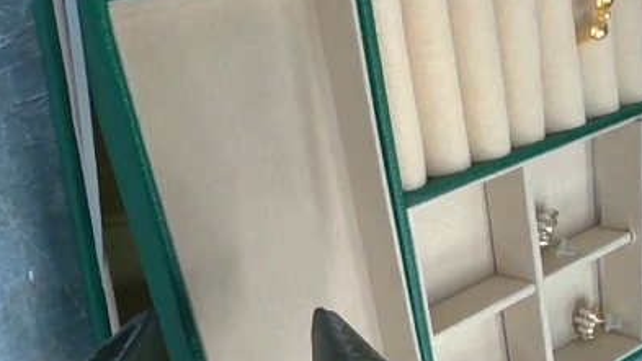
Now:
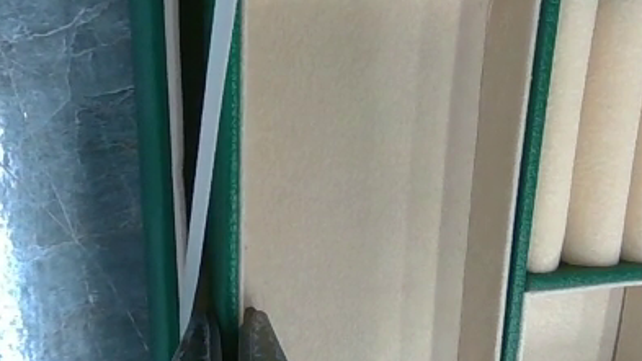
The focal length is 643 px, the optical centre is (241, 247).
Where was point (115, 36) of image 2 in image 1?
[28, 55]
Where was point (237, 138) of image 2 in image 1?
moved
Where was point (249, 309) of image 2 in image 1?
moved
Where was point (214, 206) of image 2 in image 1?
moved
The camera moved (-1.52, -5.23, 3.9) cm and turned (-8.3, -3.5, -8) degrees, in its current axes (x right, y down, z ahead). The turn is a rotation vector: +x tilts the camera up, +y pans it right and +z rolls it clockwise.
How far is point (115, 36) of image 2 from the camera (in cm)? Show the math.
In image 1: (28, 55)
Lens distortion: small
With the camera's turn undone = (28, 55) rotated by (8.3, 3.5, 8) degrees = (96, -74)
Parallax in y = -74 - 36 = -110 px
Pixels from centre = -74 - 247 = -321 px
Depth = (focal length * move down - pixels from centre * move ahead) / parallax = (643 * (-5.23) - (-321) * 3.9) / (-110) = (-3362.89 - (-1251.9)) / (-110) = -2110.99 / (-110) = 19.2 cm
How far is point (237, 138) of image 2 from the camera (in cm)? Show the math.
In image 1: it moved, so can't triangulate
Depth by eye ~ 12.1 cm
